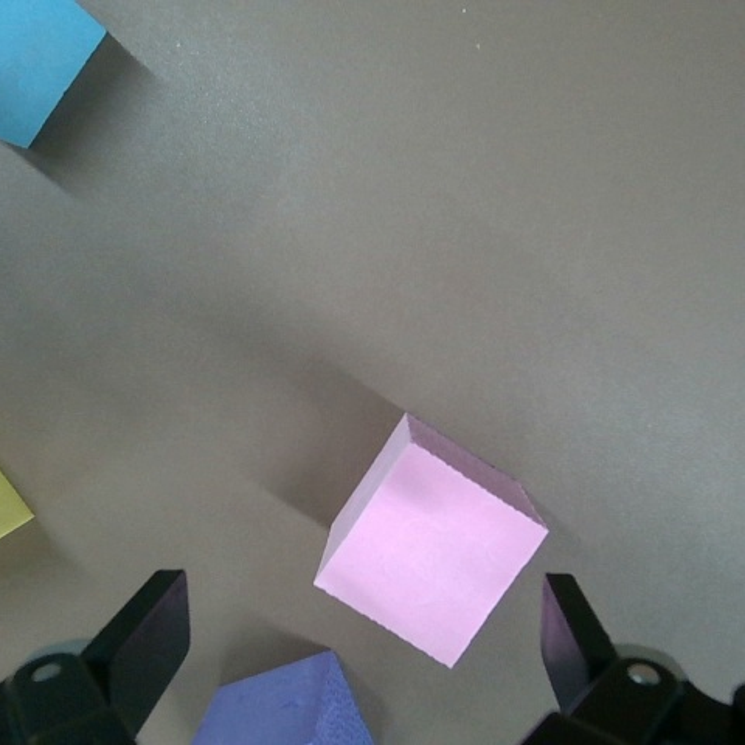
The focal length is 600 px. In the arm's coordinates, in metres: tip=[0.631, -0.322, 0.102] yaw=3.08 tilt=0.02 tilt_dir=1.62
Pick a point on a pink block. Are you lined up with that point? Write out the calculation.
Pink block: at (436, 531)
Spot straight below the gripper: (372, 541)
Gap right in the image ~ 0.023 m
Gap up in the image ~ 0.003 m
Image right, in the arm's axes = (cos(yaw), sin(yaw)) = (cos(3.08), sin(3.08)) = (-0.998, 0.062)
Image up, in the arm's axes = (-sin(yaw), cos(yaw)) = (-0.062, -0.998)
Move = gap right * image right + gap up * image up = 0.023 * (-0.998, 0.062) + 0.003 * (-0.062, -0.998) = (-0.023, -0.002) m
Goal = tip + move = (0.631, -0.322) + (-0.023, -0.002) = (0.608, -0.324) m
Length of the move = sqrt((-0.023)**2 + (-0.002)**2) = 0.023 m
Lined up (within 0.02 m)? 0.023 >= 0.02, so no
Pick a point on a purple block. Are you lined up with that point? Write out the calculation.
Purple block: at (292, 705)
Spot straight below the gripper: (372, 541)
Gap right in the image ~ -0.037 m
Gap up in the image ~ -0.081 m
Image right, in the arm's axes = (cos(yaw), sin(yaw)) = (cos(3.08), sin(3.08)) = (-0.998, 0.062)
Image up, in the arm's axes = (-sin(yaw), cos(yaw)) = (-0.062, -0.998)
Move = gap right * image right + gap up * image up = -0.037 * (-0.998, 0.062) + (-0.081) * (-0.062, -0.998) = (0.042, 0.079) m
Goal = tip + move = (0.631, -0.322) + (0.042, 0.079) = (0.673, -0.243) m
Length of the move = sqrt(0.042**2 + 0.079**2) = 0.089 m
Lined up (within 0.02 m)? 0.089 >= 0.02, so no
